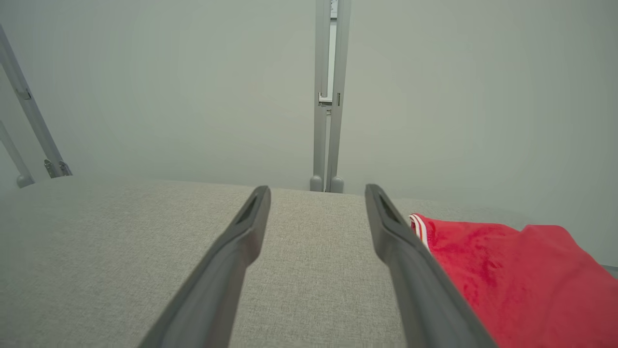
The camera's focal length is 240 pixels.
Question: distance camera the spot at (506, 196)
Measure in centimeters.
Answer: About 68.9 cm from the camera.

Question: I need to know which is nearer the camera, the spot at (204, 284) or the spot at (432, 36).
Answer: The spot at (204, 284) is closer to the camera.

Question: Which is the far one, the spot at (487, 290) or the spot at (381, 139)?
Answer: The spot at (381, 139) lies farther out.

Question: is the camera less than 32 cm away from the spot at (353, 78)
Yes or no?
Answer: no

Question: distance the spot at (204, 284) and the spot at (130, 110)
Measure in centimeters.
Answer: Around 89.8 cm.

